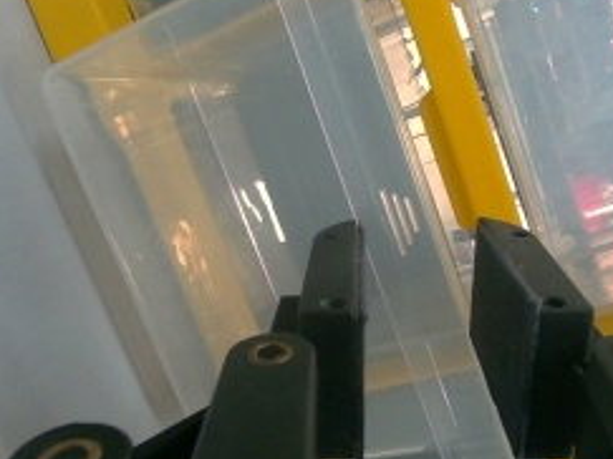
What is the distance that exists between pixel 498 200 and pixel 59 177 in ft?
0.424

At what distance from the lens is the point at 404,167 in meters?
0.105

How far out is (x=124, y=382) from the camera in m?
0.170

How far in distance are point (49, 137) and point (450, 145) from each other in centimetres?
11.9

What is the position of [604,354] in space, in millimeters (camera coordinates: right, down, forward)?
(38, 16, 66)

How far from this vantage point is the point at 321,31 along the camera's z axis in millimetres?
103

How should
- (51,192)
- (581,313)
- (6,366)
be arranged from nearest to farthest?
(581,313)
(6,366)
(51,192)

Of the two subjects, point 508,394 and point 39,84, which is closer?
point 508,394

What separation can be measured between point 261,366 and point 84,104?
0.411ft

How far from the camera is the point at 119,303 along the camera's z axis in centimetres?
17.8

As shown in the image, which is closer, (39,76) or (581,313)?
(581,313)

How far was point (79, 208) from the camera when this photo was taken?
177 millimetres

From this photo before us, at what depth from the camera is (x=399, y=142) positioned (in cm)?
10.4

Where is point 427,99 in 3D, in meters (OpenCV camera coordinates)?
(0.034, -0.036, 0.150)

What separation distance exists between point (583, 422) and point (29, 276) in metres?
0.140

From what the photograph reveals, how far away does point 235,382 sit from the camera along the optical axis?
0.213ft

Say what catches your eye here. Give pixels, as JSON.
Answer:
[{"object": "clear plastic drawer", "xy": [215, 195]}]

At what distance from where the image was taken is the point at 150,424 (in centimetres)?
17.4
